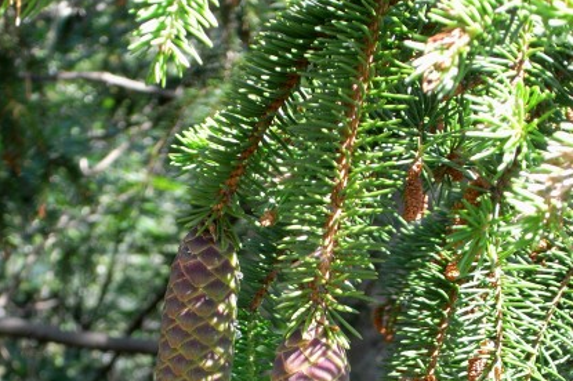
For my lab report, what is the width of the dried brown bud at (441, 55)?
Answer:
1.2 cm
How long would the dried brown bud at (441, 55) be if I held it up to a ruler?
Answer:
2.4 cm
